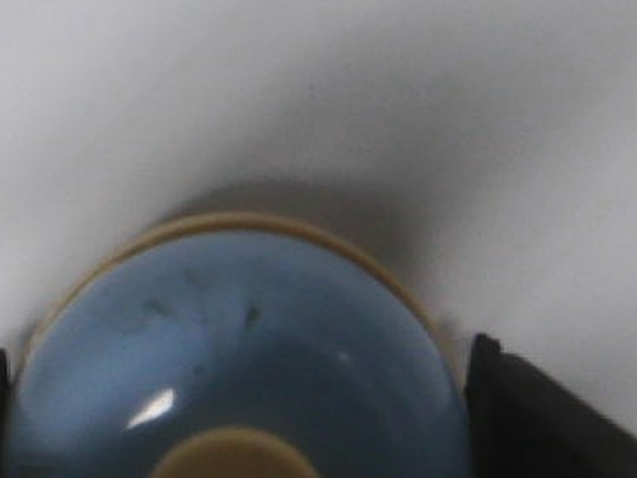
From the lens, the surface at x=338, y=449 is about 4 in away.
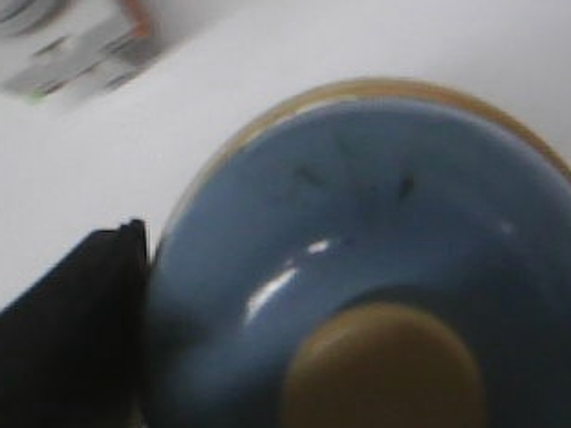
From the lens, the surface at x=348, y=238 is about 4 in away.
